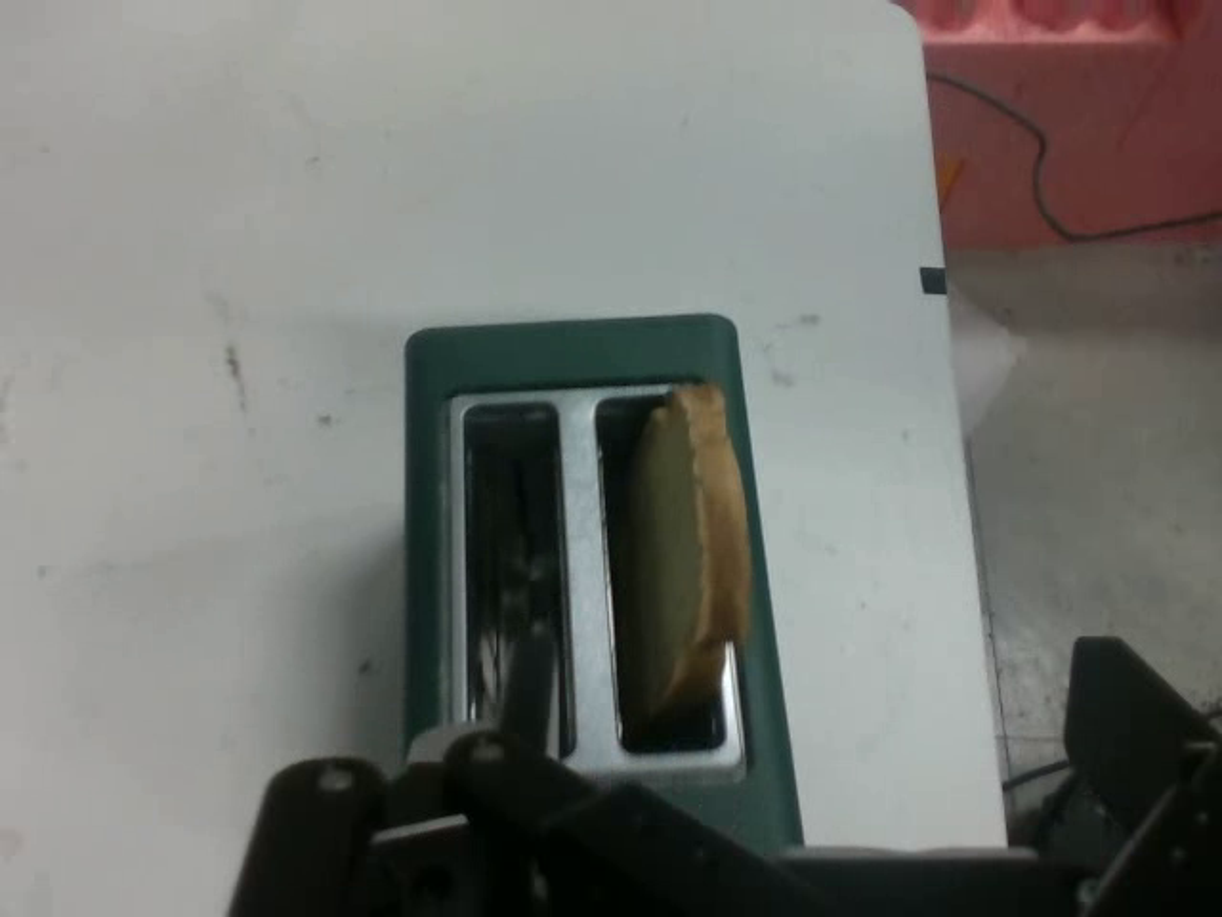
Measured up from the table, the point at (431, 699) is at 16 cm.
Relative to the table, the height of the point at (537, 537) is 8 cm.
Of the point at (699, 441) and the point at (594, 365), the point at (699, 441) is higher.
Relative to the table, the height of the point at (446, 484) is 16 cm.
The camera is 54 cm above the table.
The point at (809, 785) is 0 cm above the table.
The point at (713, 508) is 21 cm above the table.
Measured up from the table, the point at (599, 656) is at 16 cm.
